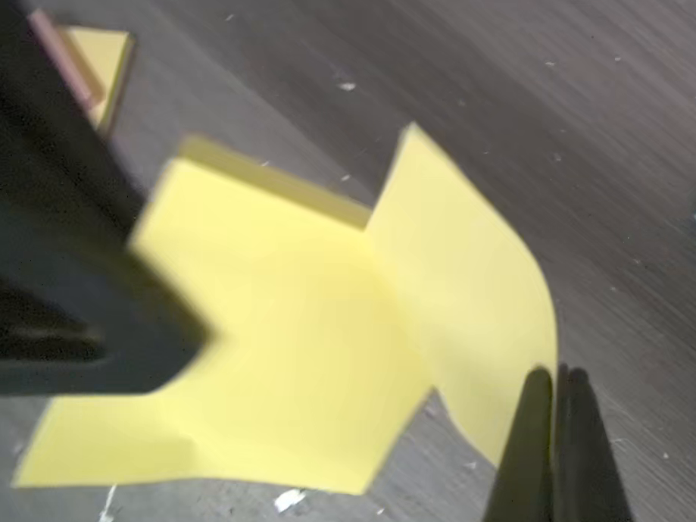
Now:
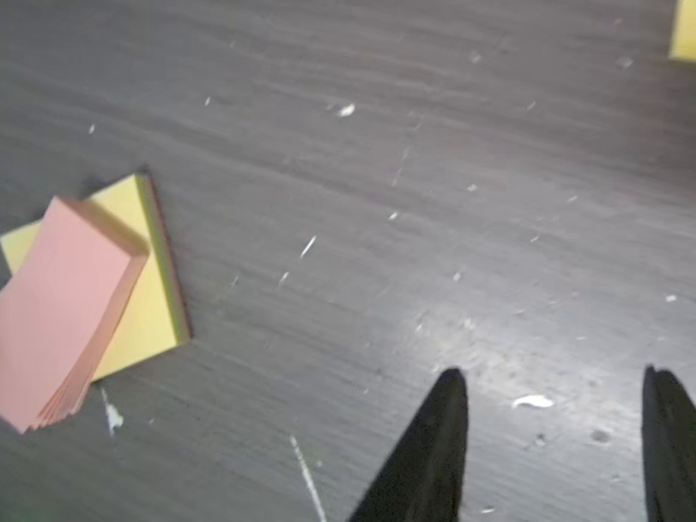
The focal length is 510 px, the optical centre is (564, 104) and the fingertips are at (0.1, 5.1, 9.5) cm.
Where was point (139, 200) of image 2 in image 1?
[119, 56]
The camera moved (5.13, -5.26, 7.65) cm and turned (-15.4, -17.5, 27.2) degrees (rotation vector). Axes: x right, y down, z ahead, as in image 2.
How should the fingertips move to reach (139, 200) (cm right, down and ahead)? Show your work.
Match in image 1: (119, 56)
Lens distortion: small
Corrected for the turn = (119, 56) rotated by (15.4, 17.5, -27.2) degrees = (327, 83)
Parallax in x = 327 - 139 = 188 px
Pixels from centre = 327 - 564 = -237 px
Depth = (focal length × move right - pixels from centre × move ahead) / parallax = (510 × 5.13 - (-237) × 7.65) / 188 = (2616.3 - (-1813.05)) / 188 = 4429.35 / 188 = 23.6 cm
Right of the camera ≈ -19.7 cm
Down from the camera ≈ 4.1 cm
From the fingertips = (right, down, depth) - fingertips = (-19.7, 4.1, 23.6) - (0.1, 5.1, 9.5) = (-19.8, -1.0, 14.1) cm
Between the fingers? no
